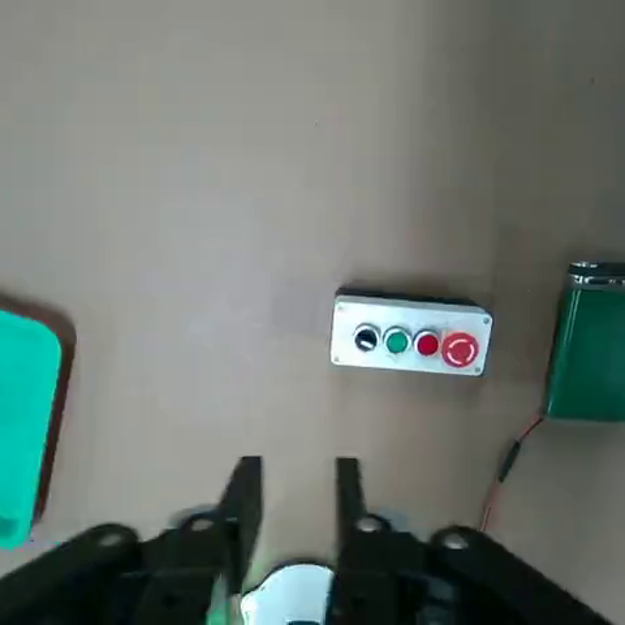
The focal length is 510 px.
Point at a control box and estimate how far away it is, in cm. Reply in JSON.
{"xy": [379, 332], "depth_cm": 54.4}
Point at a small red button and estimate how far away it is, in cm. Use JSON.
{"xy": [460, 348], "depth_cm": 53.4}
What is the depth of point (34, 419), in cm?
64.5
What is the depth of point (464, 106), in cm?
54.2
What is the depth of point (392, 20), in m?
0.52
